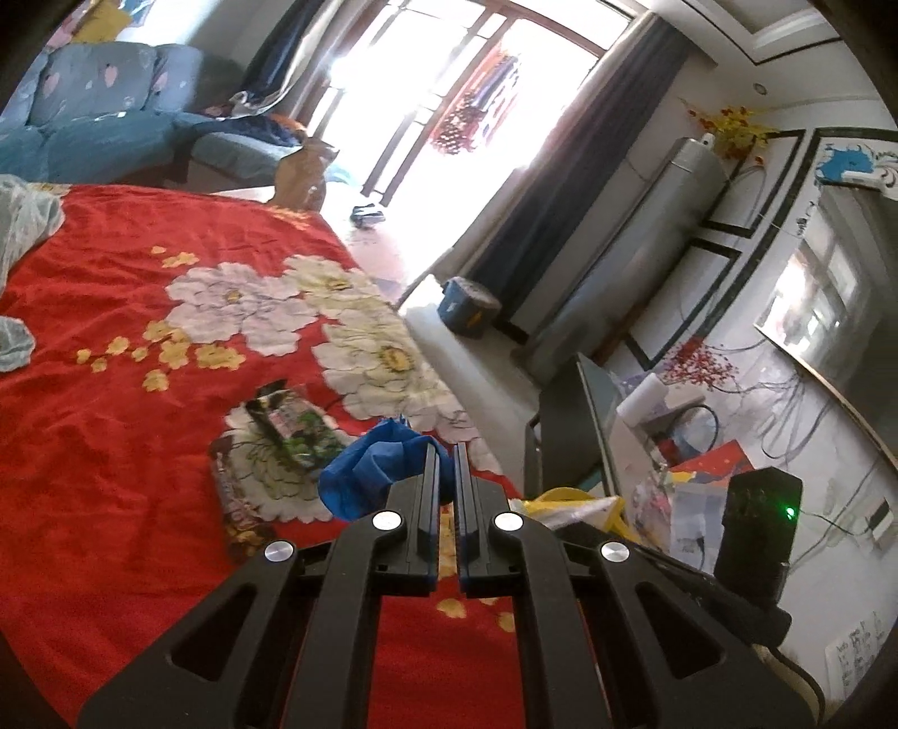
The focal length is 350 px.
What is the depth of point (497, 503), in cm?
9.1
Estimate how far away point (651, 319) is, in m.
1.700
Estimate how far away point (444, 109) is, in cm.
197.0
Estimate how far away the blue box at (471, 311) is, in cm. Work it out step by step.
True span ≈ 33.7 cm
Edge pixels: (442, 293), (491, 324)
Span in the image = sqrt((491 - 442)^2 + (324 - 293)^2) = 58 px
Depth = focal length * true span / span in the image = 350 * 33.7 / 58 = 203.4 cm
